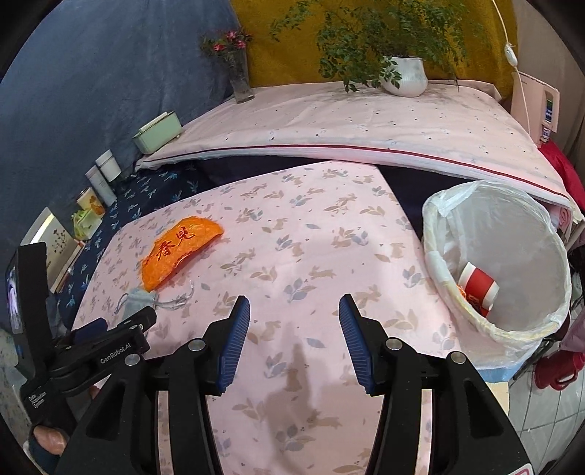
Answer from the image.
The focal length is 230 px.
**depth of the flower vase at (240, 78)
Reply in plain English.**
Maybe 86.3 centimeters.

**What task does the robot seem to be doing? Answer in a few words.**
Tidying up, probably putting trash in a bin

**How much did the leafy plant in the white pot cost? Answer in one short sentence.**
The photo can't tell me what the plant cost.

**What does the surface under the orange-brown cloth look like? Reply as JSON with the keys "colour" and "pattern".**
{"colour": "pale pink", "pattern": "small leaves or flowers"}

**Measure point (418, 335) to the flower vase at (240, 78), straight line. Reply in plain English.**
Straight line: 119.2 centimeters.

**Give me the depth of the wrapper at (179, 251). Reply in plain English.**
I'd estimate 29.7 centimeters.

